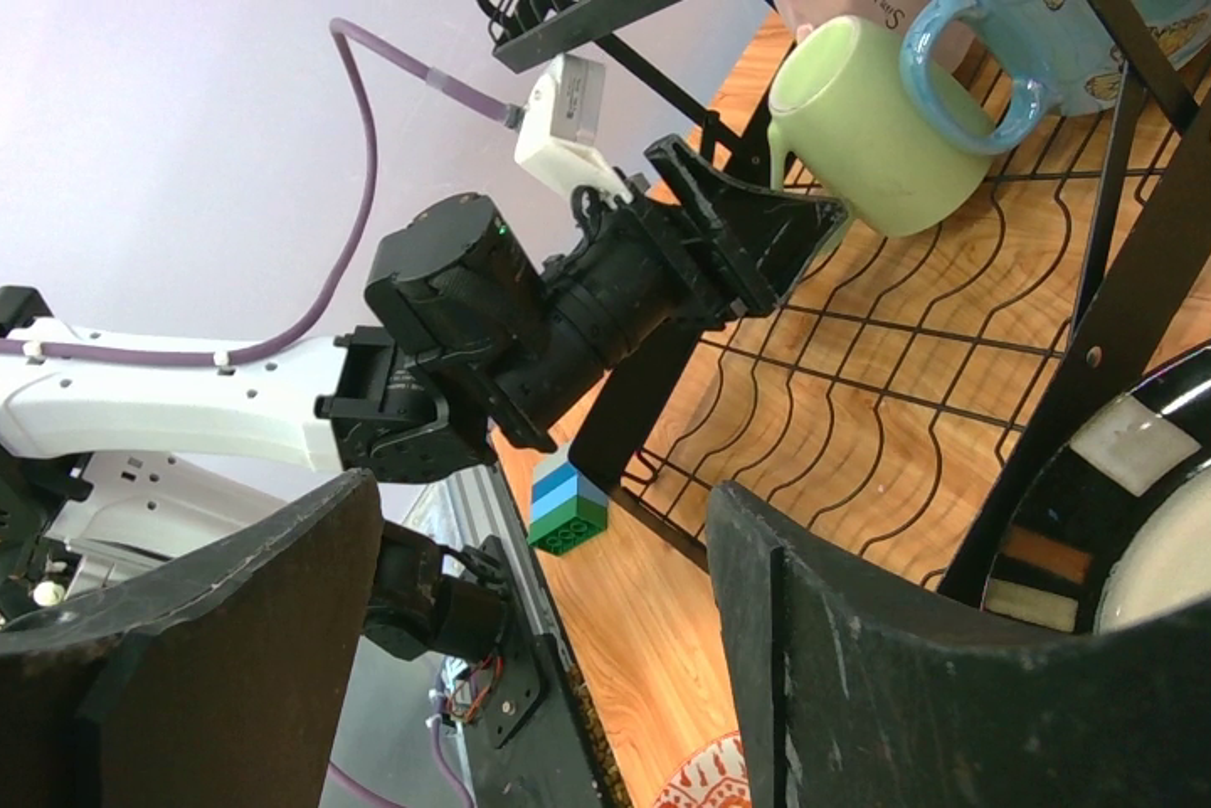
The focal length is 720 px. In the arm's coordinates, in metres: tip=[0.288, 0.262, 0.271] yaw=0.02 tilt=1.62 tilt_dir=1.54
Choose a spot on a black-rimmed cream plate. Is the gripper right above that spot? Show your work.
Black-rimmed cream plate: at (1149, 529)
Where the gripper would land: (1081, 751)
Offset right in the image: about 0.064 m
Offset up in the image: about 0.044 m
Image right, in the arm's axes = (cos(yaw), sin(yaw)) = (cos(0.02), sin(0.02)) = (1.000, 0.020)
Image up, in the arm's axes = (-sin(yaw), cos(yaw)) = (-0.020, 1.000)
Move = offset right * image right + offset up * image up = 0.064 * (1.000, 0.020) + 0.044 * (-0.020, 1.000) = (0.063, 0.045) m
Target = tip + move = (0.288, 0.262) + (0.063, 0.045) = (0.351, 0.307) m
Distance to move = sqrt(0.063^2 + 0.045^2) = 0.077 m
Lined up (within 0.02 m)? 0.077 >= 0.02, so no
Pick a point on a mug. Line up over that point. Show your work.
Mug: at (846, 122)
Where the gripper would land: (1081, 751)
Offset right in the image: about 0.058 m (measured parallel to the ground, though from here the point appears left of the landing spot)
Offset up in the image: about 0.258 m
Image right, in the arm's axes = (cos(yaw), sin(yaw)) = (cos(0.02), sin(0.02)) = (1.000, 0.020)
Image up, in the arm's axes = (-sin(yaw), cos(yaw)) = (-0.020, 1.000)
Move = offset right * image right + offset up * image up = 0.058 * (1.000, 0.020) + 0.258 * (-0.020, 1.000) = (0.053, 0.259) m
Target = tip + move = (0.288, 0.262) + (0.053, 0.259) = (0.341, 0.521) m
Distance to move = sqrt(0.053^2 + 0.259^2) = 0.264 m
Lined up before the move (within 0.02 m)? 0.264 >= 0.02, so no
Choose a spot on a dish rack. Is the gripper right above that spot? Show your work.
Dish rack: at (851, 404)
Where the gripper would land: (1081, 751)
Offset right in the image: about -0.035 m
Offset up in the image: about 0.200 m
Image right, in the arm's axes = (cos(yaw), sin(yaw)) = (cos(0.02), sin(0.02)) = (1.000, 0.020)
Image up, in the arm's axes = (-sin(yaw), cos(yaw)) = (-0.020, 1.000)
Move = offset right * image right + offset up * image up = -0.035 * (1.000, 0.020) + 0.200 * (-0.020, 1.000) = (-0.039, 0.199) m
Target = tip + move = (0.288, 0.262) + (-0.039, 0.199) = (0.249, 0.461) m
Distance to move = sqrt((-0.039)^2 + 0.199^2) = 0.203 m
Lined up (within 0.02 m)? 0.203 >= 0.02, so no
